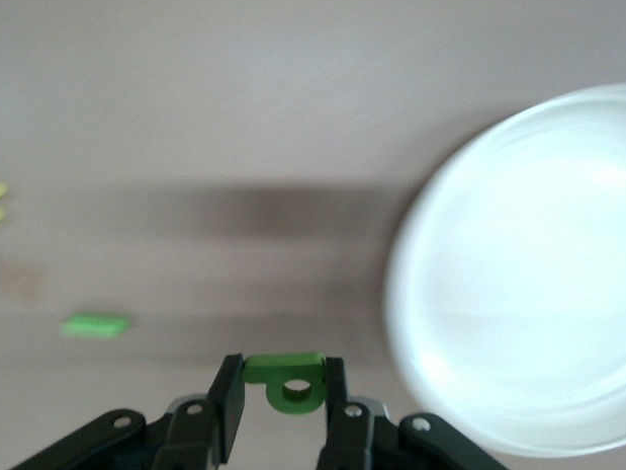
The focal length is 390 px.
which nearer the spot at pixel (303,327) or the spot at pixel (196,17): The spot at pixel (196,17)
depth reading for the spot at pixel (535,406): 9.1 inches
the spot at pixel (580,431) observed depth: 9.0 inches
